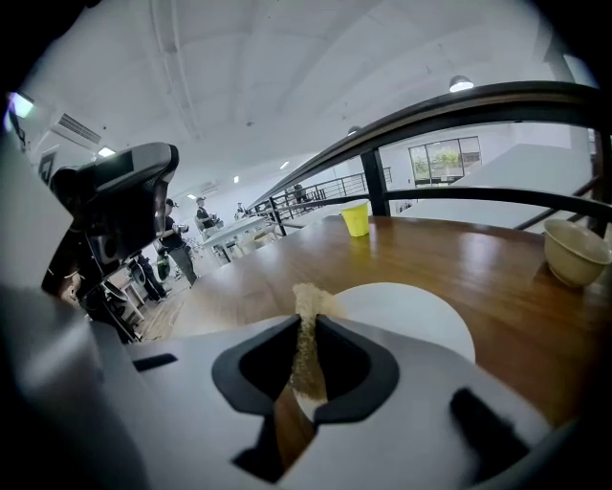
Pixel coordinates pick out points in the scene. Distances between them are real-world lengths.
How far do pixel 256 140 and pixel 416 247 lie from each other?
4.480 meters

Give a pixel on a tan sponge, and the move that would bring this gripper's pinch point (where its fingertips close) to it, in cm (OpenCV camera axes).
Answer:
(305, 300), offset (0.5, -0.8, 0.6)

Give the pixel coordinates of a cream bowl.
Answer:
[574,252]

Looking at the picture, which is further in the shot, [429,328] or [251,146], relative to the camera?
[251,146]

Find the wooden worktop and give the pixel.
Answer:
[478,254]

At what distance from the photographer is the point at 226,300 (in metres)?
0.256

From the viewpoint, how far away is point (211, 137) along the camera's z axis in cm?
280.7

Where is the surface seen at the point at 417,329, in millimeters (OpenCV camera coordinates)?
(95, 74, 97)

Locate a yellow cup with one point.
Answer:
(356, 218)

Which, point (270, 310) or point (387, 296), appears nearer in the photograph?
point (387, 296)

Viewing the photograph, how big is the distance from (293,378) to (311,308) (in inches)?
2.27

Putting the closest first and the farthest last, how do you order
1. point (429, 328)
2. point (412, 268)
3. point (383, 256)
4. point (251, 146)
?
point (429, 328) → point (412, 268) → point (383, 256) → point (251, 146)

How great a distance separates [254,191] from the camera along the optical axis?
13.897ft

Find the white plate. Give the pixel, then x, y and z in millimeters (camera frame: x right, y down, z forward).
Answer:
(412,321), at (96, 70, 107)

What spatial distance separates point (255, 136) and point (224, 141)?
852mm

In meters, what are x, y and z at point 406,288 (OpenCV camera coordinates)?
(0.110, 0.048, 0.139)

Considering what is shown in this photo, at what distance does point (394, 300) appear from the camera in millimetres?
136

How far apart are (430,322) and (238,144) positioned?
181.21 inches

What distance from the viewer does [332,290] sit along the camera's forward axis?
19.8cm

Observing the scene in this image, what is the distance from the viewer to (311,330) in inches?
3.85

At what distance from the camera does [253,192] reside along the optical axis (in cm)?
423.4

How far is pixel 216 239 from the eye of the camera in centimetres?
150.7
